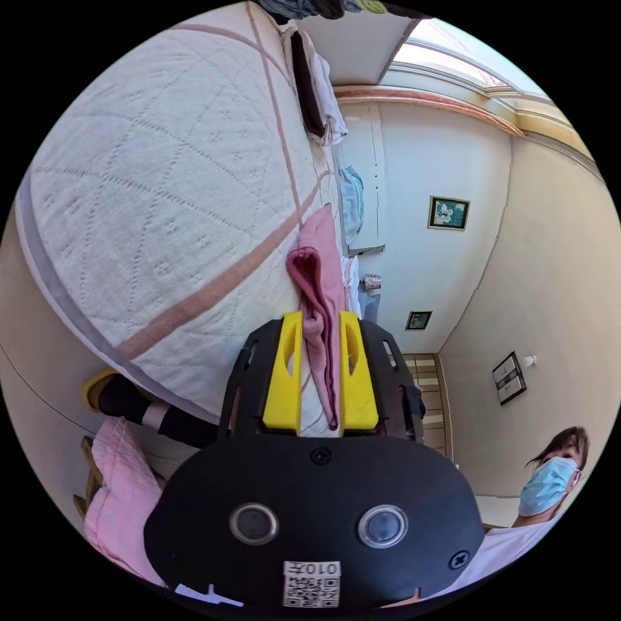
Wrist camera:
What's the range from the camera to pixel (441, 442)?
Options: 2.68 metres | 4.01 metres

2.68 metres

What's the range from the camera to pixel (376, 201)?
Options: 0.87 metres | 1.88 metres

1.88 metres

What's the range from the camera to pixel (228, 315)?
Options: 0.05 metres | 0.09 metres

0.09 metres

What's the range from the camera to pixel (413, 226)?
Options: 3.96 metres | 2.03 metres

2.03 metres

What's the range from the camera to pixel (193, 254)?
Options: 0.07 metres | 0.14 metres

0.07 metres

What's the range from the camera to pixel (273, 261)?
Options: 0.13 metres | 0.06 metres

0.13 metres

What's the z-distance of pixel (455, 372) from the camera?
Options: 5.12 metres | 3.03 metres

3.03 metres

Work out how far pixel (193, 254) is from pixel (455, 372).
Options: 4.46 metres | 6.32 metres

4.46 metres

